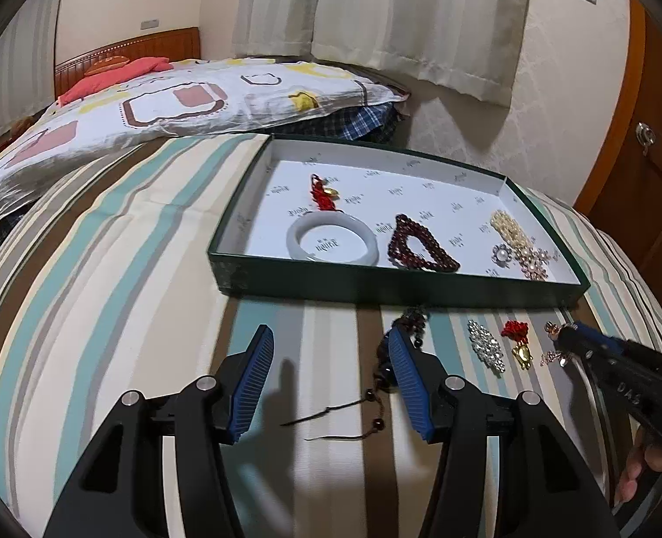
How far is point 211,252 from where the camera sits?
0.14 metres

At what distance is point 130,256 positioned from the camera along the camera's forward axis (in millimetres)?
174

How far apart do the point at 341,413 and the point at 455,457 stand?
0.278 ft

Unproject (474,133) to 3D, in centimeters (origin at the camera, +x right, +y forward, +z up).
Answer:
(49.4, 75.1, 46.5)

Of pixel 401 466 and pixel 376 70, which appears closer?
pixel 401 466

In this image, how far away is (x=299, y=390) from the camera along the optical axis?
0.13 m

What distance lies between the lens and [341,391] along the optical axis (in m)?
0.13

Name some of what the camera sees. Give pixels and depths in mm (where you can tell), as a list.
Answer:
- green tray (401,283): 158 mm
- wooden door (637,157)
- dark red bead bracelet (419,248)
- striped cloth (113,288): 150 mm
- jade bangle (331,240)
- red-and-gold charm (325,192): 245 mm

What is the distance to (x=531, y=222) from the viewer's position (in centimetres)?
26.8

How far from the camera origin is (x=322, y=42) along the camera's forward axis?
2.854 feet

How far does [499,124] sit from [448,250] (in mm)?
778

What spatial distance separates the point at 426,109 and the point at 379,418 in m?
1.02

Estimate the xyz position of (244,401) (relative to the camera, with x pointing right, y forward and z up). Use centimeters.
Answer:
(-2.7, 7.4, -4.2)

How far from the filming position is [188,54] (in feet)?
5.18

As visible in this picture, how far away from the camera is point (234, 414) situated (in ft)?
0.21

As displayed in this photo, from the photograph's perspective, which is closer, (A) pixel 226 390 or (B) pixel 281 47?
(A) pixel 226 390

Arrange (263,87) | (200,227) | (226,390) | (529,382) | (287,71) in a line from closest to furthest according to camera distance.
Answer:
(226,390) < (529,382) < (200,227) < (263,87) < (287,71)

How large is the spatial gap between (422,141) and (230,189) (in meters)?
0.90
